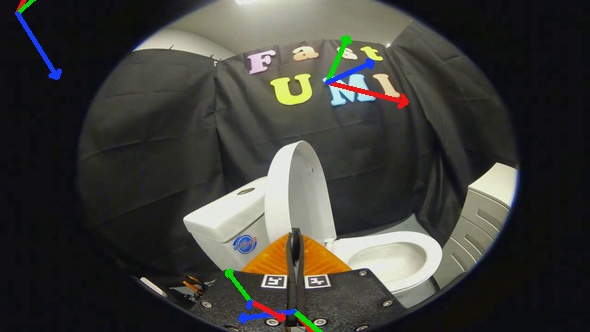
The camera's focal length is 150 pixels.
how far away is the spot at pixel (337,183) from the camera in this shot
About 1068 mm
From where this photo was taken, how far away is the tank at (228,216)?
About 208 mm
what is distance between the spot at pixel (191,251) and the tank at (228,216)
About 899 mm
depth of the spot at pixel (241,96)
About 1012 mm
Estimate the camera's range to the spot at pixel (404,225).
About 990 mm
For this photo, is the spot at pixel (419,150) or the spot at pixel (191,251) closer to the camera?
The spot at pixel (191,251)
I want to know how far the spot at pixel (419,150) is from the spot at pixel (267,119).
About 1298 mm
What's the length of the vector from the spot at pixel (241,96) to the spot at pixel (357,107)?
About 929 mm
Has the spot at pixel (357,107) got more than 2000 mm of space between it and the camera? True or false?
False
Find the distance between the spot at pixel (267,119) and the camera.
About 1045 mm
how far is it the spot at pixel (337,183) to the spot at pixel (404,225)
About 771 mm
